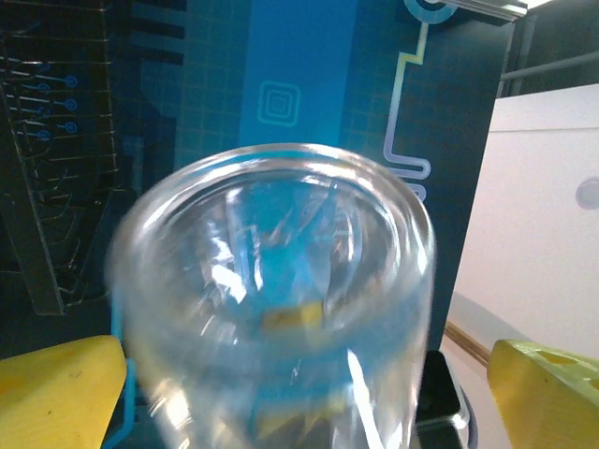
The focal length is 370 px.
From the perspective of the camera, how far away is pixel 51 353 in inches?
3.13

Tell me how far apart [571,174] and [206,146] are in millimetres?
1469

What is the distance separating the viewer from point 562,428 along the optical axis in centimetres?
6.8

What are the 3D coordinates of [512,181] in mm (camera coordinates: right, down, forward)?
(996, -197, 1690)

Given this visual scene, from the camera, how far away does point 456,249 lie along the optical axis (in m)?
0.818

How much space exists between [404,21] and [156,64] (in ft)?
1.501

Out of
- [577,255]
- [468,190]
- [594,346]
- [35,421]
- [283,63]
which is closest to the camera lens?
[35,421]

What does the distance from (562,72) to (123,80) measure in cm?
200.6

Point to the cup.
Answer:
(282,299)

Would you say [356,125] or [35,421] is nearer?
[35,421]

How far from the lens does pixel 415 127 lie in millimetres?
732

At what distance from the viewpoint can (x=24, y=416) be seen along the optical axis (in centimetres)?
6.3

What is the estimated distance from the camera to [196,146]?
654 mm

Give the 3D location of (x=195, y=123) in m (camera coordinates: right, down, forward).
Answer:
(-0.185, -0.179, 0.645)

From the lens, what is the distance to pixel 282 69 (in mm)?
656

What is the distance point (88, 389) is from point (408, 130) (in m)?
0.738

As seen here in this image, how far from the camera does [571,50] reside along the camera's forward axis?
1.729 m

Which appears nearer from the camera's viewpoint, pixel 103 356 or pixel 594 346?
pixel 103 356
